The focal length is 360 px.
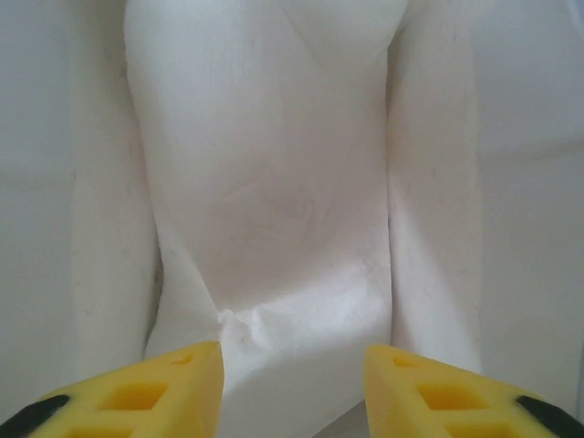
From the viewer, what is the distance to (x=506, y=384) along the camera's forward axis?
0.068 m

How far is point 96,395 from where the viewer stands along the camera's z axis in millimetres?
65

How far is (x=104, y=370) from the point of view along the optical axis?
4.49 inches

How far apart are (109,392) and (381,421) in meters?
0.056

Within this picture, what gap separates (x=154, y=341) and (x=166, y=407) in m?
0.100

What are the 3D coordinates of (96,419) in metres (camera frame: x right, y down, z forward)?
(-0.032, 0.032, 0.058)

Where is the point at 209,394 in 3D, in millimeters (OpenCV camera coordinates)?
(-19, 40, 82)

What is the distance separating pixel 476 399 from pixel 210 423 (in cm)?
5.7

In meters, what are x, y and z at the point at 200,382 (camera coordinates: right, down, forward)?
(-0.019, 0.033, 0.074)

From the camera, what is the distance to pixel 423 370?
0.074m

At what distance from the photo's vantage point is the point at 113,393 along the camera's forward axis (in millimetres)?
68

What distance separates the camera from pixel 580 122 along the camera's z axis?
67 millimetres

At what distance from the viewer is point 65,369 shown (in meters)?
0.094

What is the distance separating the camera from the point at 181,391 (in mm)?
66

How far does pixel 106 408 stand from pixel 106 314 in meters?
0.058

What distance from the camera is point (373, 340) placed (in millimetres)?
153

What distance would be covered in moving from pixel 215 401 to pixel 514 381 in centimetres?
7.3
